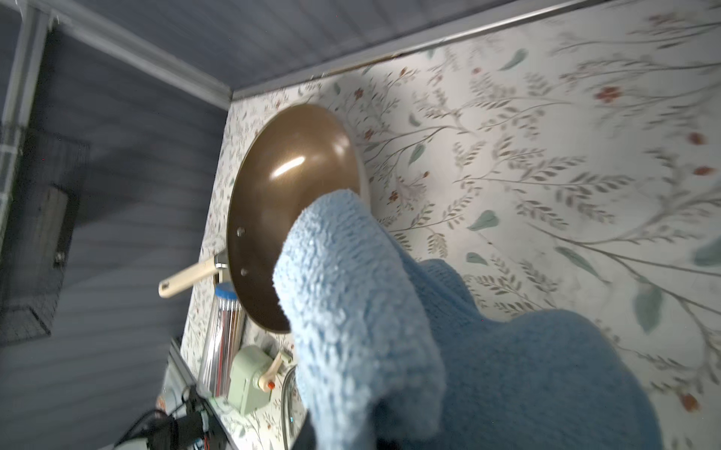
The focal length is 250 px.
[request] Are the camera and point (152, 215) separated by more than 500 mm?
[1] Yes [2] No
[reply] [1] Yes
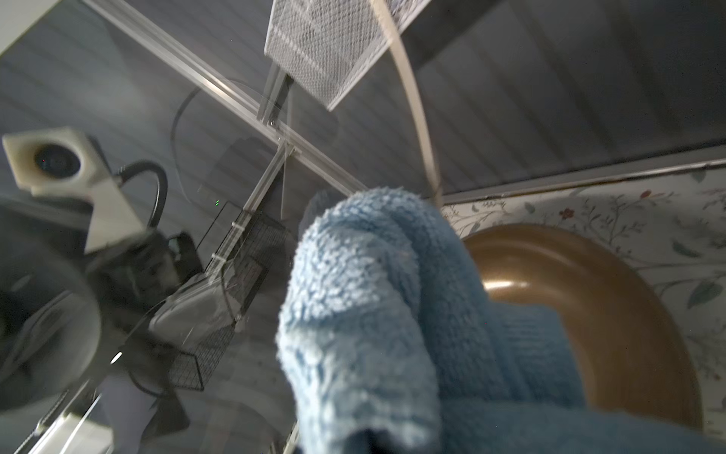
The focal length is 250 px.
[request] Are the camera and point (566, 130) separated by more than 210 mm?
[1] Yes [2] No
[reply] [1] Yes
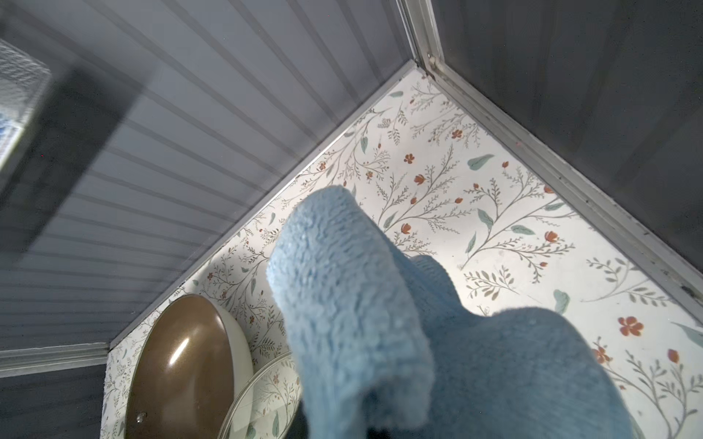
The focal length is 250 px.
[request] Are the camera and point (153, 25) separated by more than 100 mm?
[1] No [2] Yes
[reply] [2] Yes
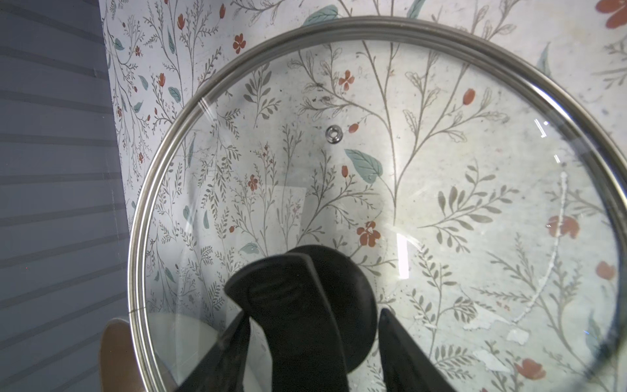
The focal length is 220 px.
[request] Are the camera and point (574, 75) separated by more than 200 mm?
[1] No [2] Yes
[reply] [1] No
